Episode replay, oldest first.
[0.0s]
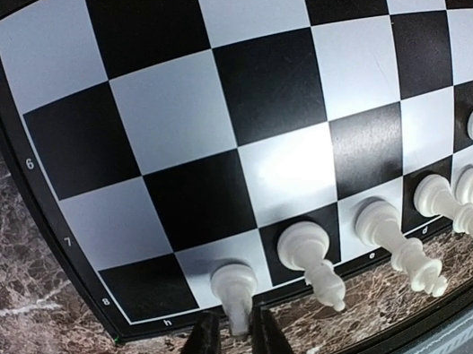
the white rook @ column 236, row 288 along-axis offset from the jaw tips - 0.5 inches.
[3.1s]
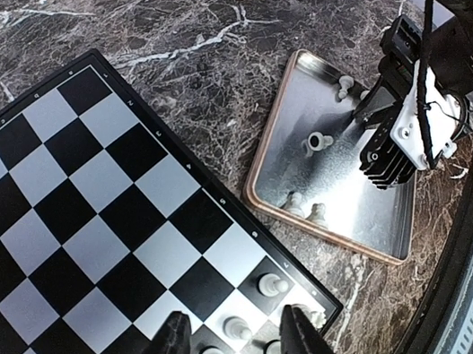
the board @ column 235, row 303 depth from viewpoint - 7.4 inches.
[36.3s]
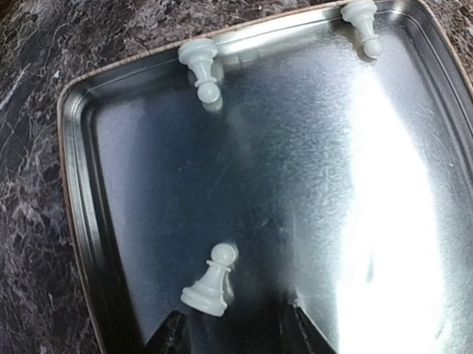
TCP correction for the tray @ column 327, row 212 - 1.3 inches right, then 1.0 inches up.
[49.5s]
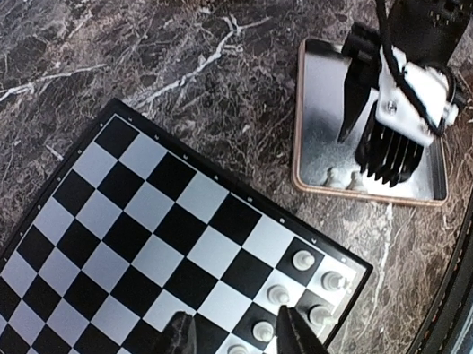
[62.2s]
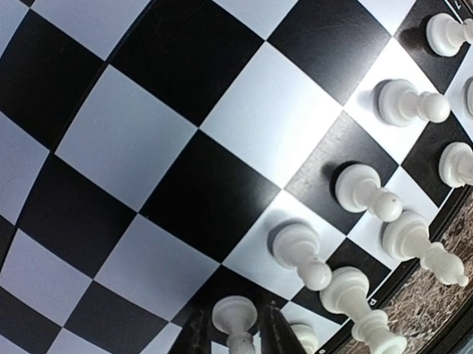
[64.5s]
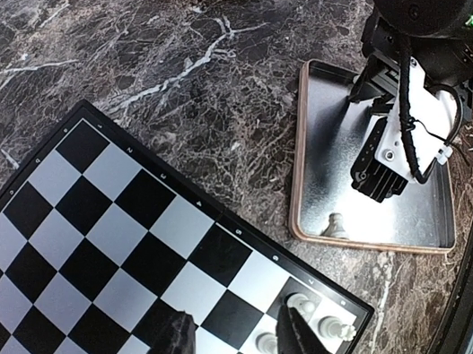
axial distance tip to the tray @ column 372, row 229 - 5.2 inches.
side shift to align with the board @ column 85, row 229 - 3.9 inches left.
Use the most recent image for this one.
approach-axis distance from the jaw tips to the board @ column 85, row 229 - 3.6 inches.
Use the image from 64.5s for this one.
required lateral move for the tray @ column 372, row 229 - Right.
